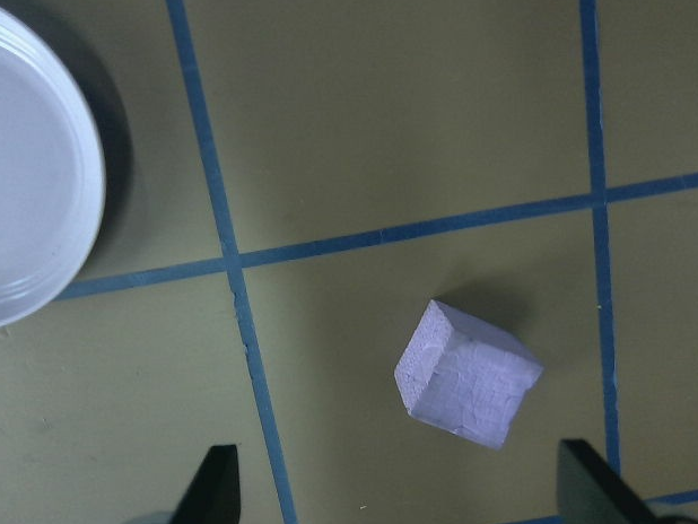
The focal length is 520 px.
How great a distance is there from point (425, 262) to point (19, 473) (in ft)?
1.06

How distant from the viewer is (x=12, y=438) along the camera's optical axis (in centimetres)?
36.6

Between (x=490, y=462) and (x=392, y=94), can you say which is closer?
(x=392, y=94)

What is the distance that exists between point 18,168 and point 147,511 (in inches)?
9.93

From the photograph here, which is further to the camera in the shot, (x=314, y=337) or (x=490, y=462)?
(x=490, y=462)

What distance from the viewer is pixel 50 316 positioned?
347 mm

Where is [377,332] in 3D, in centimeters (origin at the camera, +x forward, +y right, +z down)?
(35.3, 2.0, 4.8)

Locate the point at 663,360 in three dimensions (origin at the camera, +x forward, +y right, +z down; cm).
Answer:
(36.1, 22.0, 6.9)

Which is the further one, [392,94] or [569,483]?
[392,94]

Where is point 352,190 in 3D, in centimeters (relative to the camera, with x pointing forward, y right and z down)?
(33.2, 0.3, -4.6)

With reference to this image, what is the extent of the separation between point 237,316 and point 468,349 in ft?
0.50

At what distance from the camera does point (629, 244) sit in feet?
1.12

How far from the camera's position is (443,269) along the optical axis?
34.4cm

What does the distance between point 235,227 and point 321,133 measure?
0.08 meters

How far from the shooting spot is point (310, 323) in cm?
35.1

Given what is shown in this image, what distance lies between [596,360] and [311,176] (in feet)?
0.77

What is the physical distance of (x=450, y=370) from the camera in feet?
0.97

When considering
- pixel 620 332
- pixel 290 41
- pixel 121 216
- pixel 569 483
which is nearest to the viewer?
pixel 569 483

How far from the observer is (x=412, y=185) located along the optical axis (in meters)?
0.33

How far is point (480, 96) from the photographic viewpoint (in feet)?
1.05

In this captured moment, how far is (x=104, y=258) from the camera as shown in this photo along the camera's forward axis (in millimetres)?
338

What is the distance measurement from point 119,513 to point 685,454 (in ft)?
1.37

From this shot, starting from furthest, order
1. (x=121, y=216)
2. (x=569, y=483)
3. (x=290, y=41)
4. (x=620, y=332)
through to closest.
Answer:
(x=620, y=332)
(x=121, y=216)
(x=290, y=41)
(x=569, y=483)
